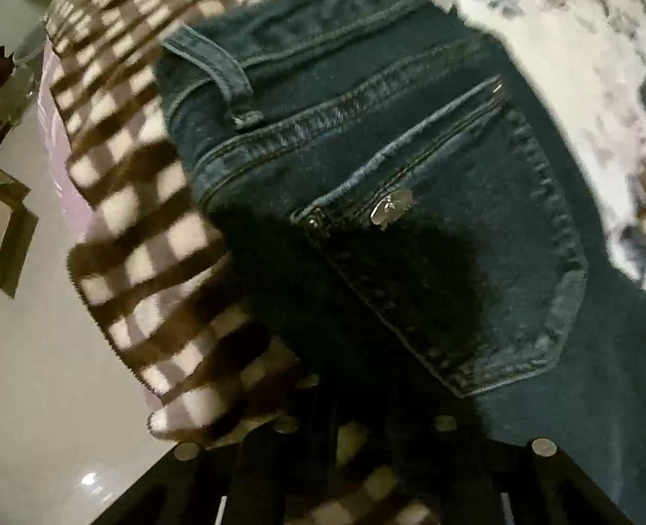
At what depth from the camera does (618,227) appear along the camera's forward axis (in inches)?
5.51

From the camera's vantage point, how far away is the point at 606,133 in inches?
5.99

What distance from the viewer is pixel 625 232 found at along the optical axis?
0.460 ft

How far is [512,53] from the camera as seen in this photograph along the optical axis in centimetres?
16.0

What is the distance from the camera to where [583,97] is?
15.6 centimetres

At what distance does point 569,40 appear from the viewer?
0.170 metres
